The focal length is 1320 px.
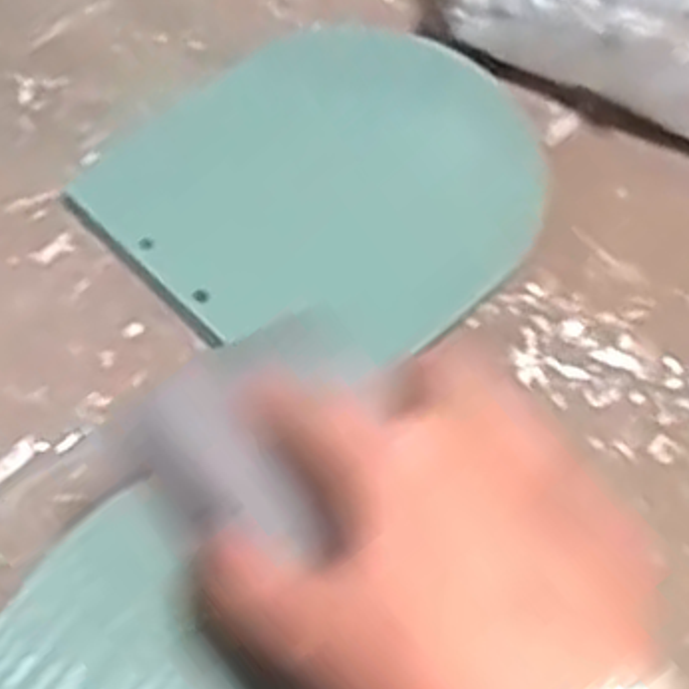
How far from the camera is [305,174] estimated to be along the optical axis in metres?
0.548

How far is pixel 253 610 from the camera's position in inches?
12.21

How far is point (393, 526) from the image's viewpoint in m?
0.293

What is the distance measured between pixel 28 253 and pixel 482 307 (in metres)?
0.186

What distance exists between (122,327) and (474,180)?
16.3 centimetres

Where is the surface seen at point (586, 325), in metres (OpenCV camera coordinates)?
(0.098, -0.007, 0.553)

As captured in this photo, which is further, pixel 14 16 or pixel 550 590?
pixel 14 16

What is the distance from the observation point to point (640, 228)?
1.914 feet

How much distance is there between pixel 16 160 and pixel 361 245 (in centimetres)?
15.0

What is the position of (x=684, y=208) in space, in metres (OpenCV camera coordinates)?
(0.145, -0.057, 0.594)

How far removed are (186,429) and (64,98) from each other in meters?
0.254

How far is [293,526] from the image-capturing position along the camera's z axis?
0.322 metres

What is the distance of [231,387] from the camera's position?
37.3cm

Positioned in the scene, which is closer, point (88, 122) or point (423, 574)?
point (423, 574)

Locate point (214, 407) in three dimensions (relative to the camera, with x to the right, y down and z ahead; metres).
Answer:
(-0.037, 0.018, 0.371)

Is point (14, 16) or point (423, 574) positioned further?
point (14, 16)

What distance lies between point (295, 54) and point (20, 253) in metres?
0.147

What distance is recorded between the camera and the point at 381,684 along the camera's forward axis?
0.913ft

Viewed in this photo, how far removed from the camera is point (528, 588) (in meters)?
0.275

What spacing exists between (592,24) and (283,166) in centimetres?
13.4

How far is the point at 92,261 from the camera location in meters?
0.535
